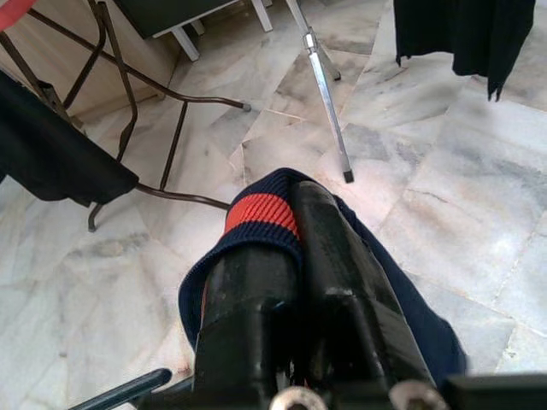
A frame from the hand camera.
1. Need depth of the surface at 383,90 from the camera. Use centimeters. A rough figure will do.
107 cm.
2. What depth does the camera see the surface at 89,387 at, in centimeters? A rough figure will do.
95 cm.
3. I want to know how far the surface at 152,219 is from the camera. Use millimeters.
1179 mm.
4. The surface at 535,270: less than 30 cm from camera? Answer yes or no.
No.
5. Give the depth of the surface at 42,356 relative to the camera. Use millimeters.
1079 mm.
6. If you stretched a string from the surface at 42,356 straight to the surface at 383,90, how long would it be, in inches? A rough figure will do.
53 in.
